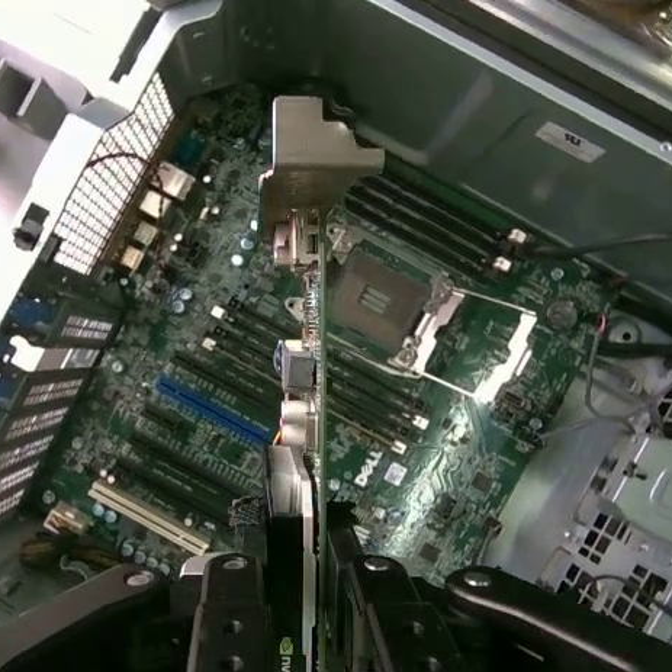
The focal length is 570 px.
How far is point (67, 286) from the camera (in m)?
0.300
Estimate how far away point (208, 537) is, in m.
0.382
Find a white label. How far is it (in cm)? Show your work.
Position in the image: (550, 134)
Edge pixels: (541, 128), (598, 157)
Size in the image = sqrt((598 - 541)**2 + (157 - 128)**2) = 64 px
Real size ~ 3.0 cm
Distance from the camera = focal length * real size / size in the image = 570 * 3.0 / 64 = 26.7 cm
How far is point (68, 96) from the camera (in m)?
0.397
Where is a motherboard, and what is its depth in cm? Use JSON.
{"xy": [460, 334], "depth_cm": 38.0}
